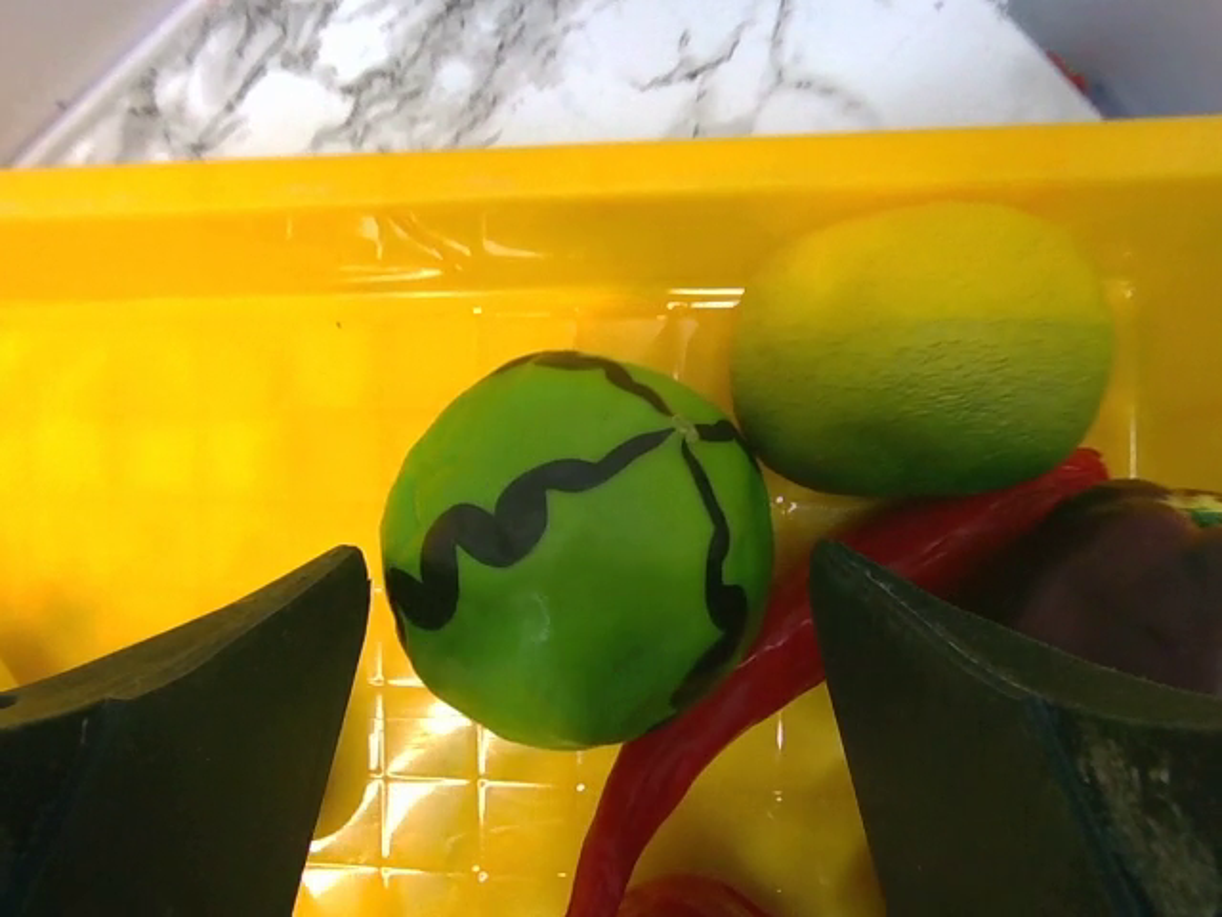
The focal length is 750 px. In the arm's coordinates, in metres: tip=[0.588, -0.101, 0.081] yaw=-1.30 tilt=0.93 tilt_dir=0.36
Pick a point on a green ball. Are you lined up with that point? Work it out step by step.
Green ball: pixel (579, 524)
Spot straight below the gripper: (585, 561)
Gap right in the picture: about 0.003 m
Gap up in the picture: about 0.008 m
Picture right, in the arm's axes = (cos(yaw), sin(yaw)) = (cos(-1.30), sin(-1.30)) = (0.267, -0.964)
Picture up, in the arm's axes = (-sin(yaw), cos(yaw)) = (0.964, 0.267)
Move = gap right * picture right + gap up * picture up = 0.003 * (0.267, -0.964) + 0.008 * (0.964, 0.267) = (0.009, -0.001) m
Goal = tip + move = (0.588, -0.101) + (0.009, -0.001) = (0.597, -0.102) m
Distance to move = sqrt(0.009^2 + (-0.001)^2) = 0.009 m
Lined up (within 0.02 m)? 0.009 < 0.02, so yes
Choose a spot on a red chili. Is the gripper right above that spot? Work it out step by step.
Red chili: pixel (930, 539)
Spot straight below the gripper: (585, 561)
Gap right in the picture: about 0.071 m
Gap up in the picture: about 0.003 m
Picture right, in the arm's axes = (cos(yaw), sin(yaw)) = (cos(-1.30), sin(-1.30)) = (0.267, -0.964)
Picture up, in the arm's axes = (-sin(yaw), cos(yaw)) = (0.964, 0.267)
Move = gap right * picture right + gap up * picture up = 0.071 * (0.267, -0.964) + 0.003 * (0.964, 0.267) = (0.022, -0.068) m
Goal = tip + move = (0.588, -0.101) + (0.022, -0.068) = (0.610, -0.169) m
Distance to move = sqrt(0.022^2 + (-0.068)^2) = 0.071 m
Lined up (within 0.02 m)? 0.071 >= 0.02, so no
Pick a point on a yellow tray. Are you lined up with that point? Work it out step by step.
Yellow tray: pixel (235, 339)
Spot straight below the gripper: (585, 561)
Gap right in the picture: about -0.106 m
Gap up in the picture: about 0.059 m
Picture right, in the arm's axes = (cos(yaw), sin(yaw)) = (cos(-1.30), sin(-1.30)) = (0.267, -0.964)
Picture up, in the arm's axes = (-sin(yaw), cos(yaw)) = (0.964, 0.267)
Move = gap right * picture right + gap up * picture up = -0.106 * (0.267, -0.964) + 0.059 * (0.964, 0.267) = (0.029, 0.118) m
Goal = tip + move = (0.588, -0.101) + (0.029, 0.118) = (0.617, 0.017) m
Distance to move = sqrt(0.029^2 + 0.118^2) = 0.122 m
Lined up (within 0.02 m)? 0.122 >= 0.02, so no
